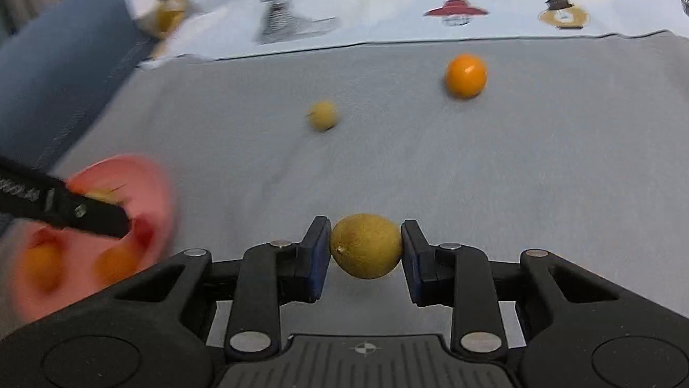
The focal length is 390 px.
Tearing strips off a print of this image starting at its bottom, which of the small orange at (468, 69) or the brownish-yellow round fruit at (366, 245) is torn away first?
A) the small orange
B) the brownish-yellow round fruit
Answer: B
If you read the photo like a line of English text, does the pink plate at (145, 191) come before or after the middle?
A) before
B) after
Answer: A
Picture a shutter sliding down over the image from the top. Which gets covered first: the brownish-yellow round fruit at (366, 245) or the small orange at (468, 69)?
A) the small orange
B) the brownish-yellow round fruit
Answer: A
